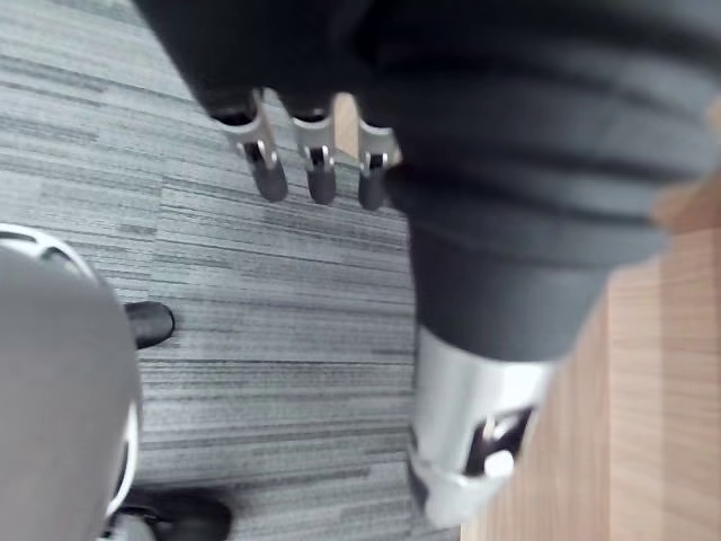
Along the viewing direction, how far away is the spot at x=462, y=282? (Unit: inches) Around 3 in.
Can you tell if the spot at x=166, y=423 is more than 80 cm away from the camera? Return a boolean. false
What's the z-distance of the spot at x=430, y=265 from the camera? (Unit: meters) Around 0.07 m.
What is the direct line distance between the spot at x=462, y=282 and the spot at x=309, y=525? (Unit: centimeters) My estimate is 67 cm.
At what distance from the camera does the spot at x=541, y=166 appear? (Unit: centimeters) I'd say 5 cm.
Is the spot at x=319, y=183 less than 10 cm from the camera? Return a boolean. false
